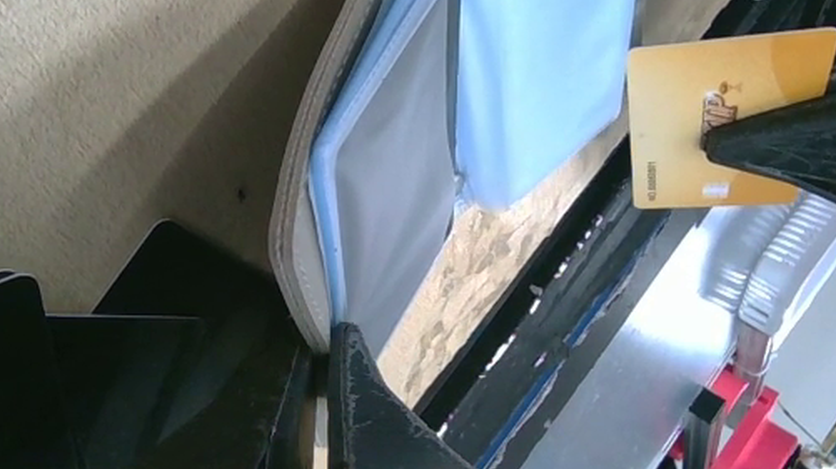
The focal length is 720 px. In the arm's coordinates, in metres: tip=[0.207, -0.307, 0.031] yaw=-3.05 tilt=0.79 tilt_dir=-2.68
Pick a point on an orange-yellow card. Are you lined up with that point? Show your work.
Orange-yellow card: at (711, 82)
Spot straight below the gripper: (252, 278)
Error right in the picture ≈ 0.143 m
Error up in the picture ≈ 0.019 m
Picture right, in the arm's axes = (cos(yaw), sin(yaw)) = (cos(-3.05), sin(-3.05)) = (-0.996, -0.091)
Picture up, in the arm's axes = (-sin(yaw), cos(yaw)) = (0.091, -0.996)
Move = error right × picture right + error up × picture up = 0.143 × (-0.996, -0.091) + 0.019 × (0.091, -0.996) = (-0.141, -0.032) m
Target = tip + move = (0.207, -0.307) + (-0.141, -0.032) = (0.066, -0.339) m
Length of the move = √((-0.141)² + (-0.032)²) = 0.145 m
Lined up (within 0.02 m)? 0.145 ≥ 0.02, so no
